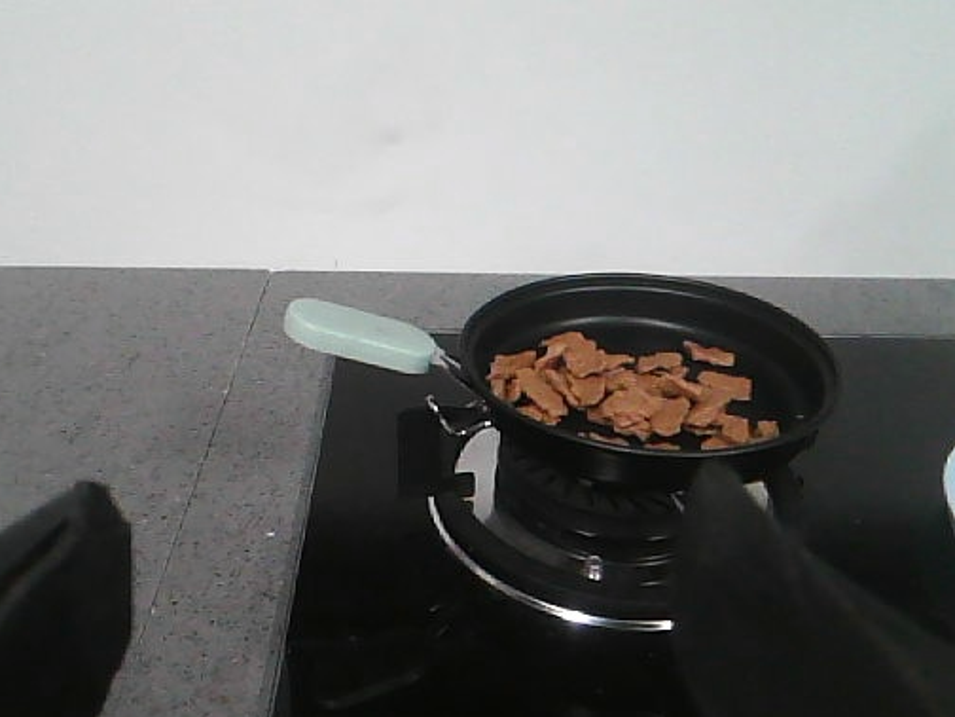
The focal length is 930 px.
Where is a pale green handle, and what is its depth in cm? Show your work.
Location: (330, 327)
Edge pixels: (284, 315), (432, 356)
Apparent size = sqrt((432 - 284)**2 + (356 - 315)**2) = 154 px
Physical size ~ 6.4 cm
Depth = focal length * physical size / apparent size = 930 * 6.4 / 154 = 38.6 cm
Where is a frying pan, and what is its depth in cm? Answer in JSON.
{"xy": [637, 315], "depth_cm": 48.8}
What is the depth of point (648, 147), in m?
0.66
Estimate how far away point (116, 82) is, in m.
0.63
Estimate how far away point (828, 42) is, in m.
0.62
